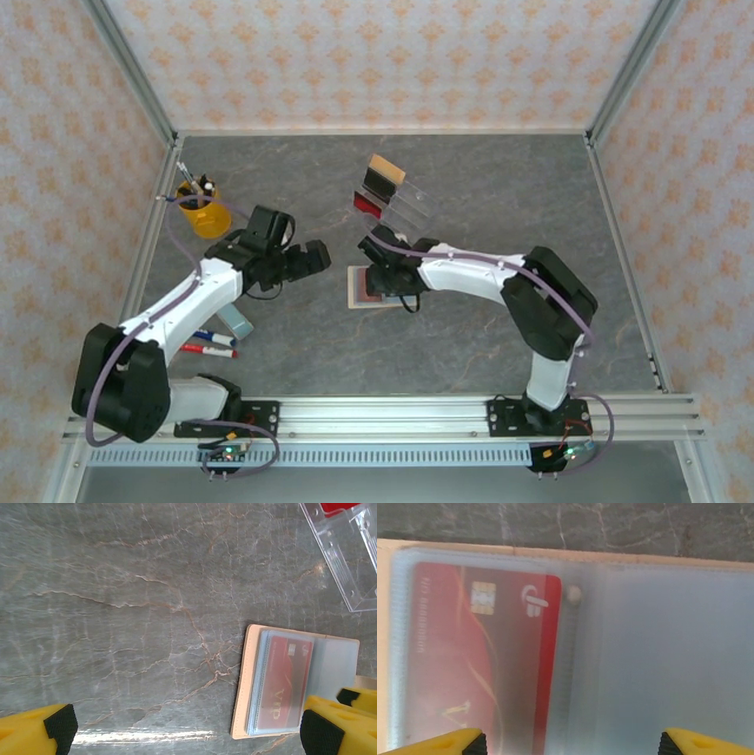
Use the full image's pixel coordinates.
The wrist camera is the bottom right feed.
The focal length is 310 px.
Input: how much further does the gripper need to advance to be level with the open tan leather-like card holder at pixel <377, 635>
Output: 3.9 cm
Input: The open tan leather-like card holder at pixel <377, 635> on the left side of the tool?
Output: yep
Input: on the wrist cam picture how far up or down is the open tan leather-like card holder at pixel <377, 635> from where the fingers aim
Output: up by 1.5 cm
